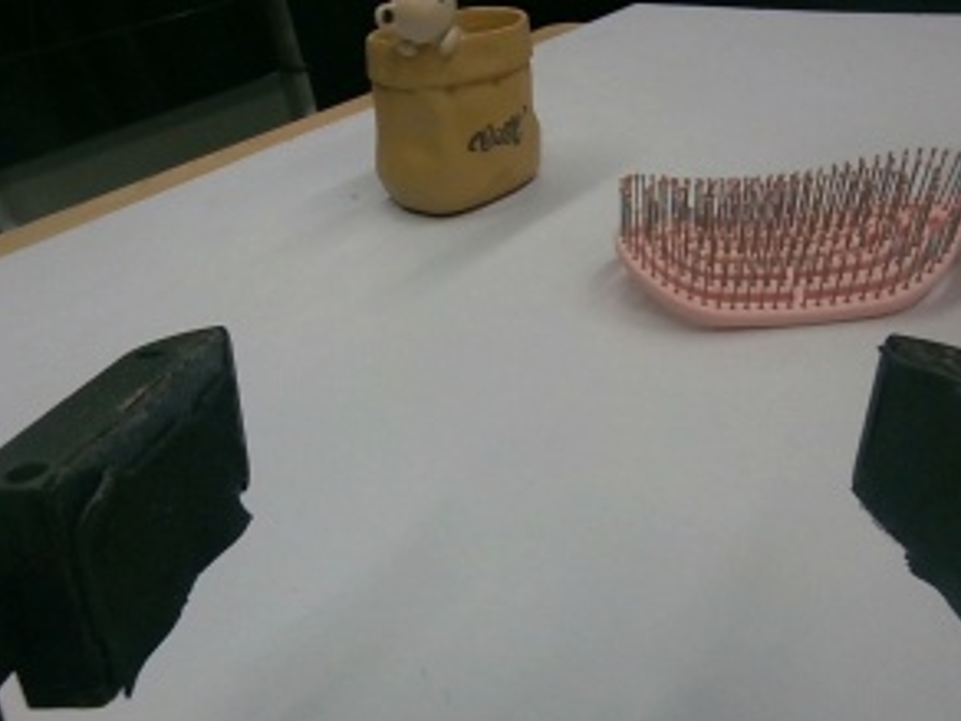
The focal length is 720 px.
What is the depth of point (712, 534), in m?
0.18
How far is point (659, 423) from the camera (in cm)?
21.5
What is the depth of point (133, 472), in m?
0.07
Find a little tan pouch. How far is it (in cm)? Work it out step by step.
Position in the image: (452, 106)
Edge pixels: (376, 111), (530, 99)
Size in the image = √((530 - 376)² + (111 - 99)²) = 154 px
True size ≈ 7.3 cm
Distance = focal length × true size / size in the image = 720 × 7.3 / 154 = 34.1 cm
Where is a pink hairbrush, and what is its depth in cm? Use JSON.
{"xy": [807, 238], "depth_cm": 25.4}
